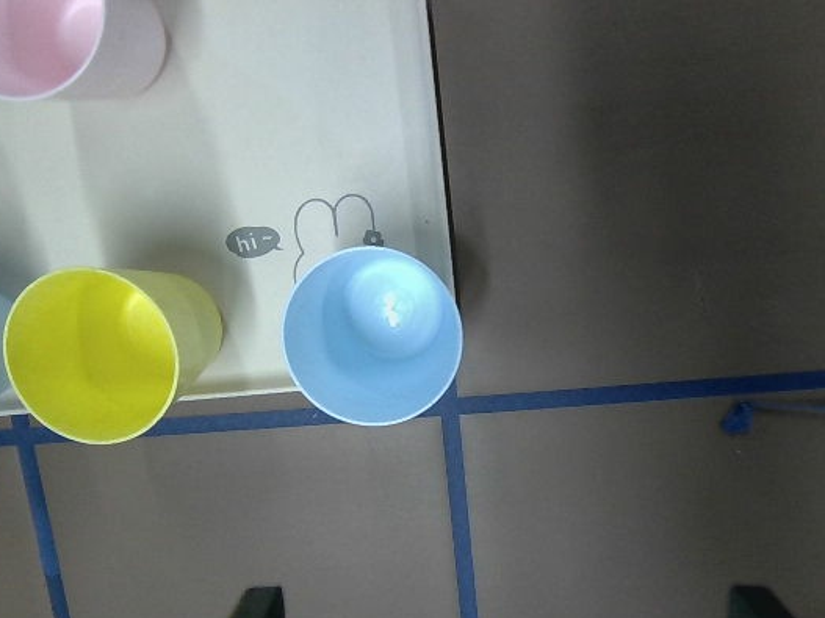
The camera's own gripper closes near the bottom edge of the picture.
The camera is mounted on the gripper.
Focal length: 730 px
Prompt: Estimate how far the blue cup at (374, 329) sits to the left or right of the gripper tips. Measure in inches. Leave out the unit. Use signs: + is right.
Response: -2.3

Prompt: To aim straight at the blue cup at (374, 329), how far up or down in the end effector's frame should the gripper travel? Measure in inches. Leave out the unit. Use signs: + is up.
Response: 1.5

Prompt: find the forward offset of the blue cup at (374, 329) from the fingertips along the approach axis
Measure in inches. Leave out the unit.
Response: 9.1

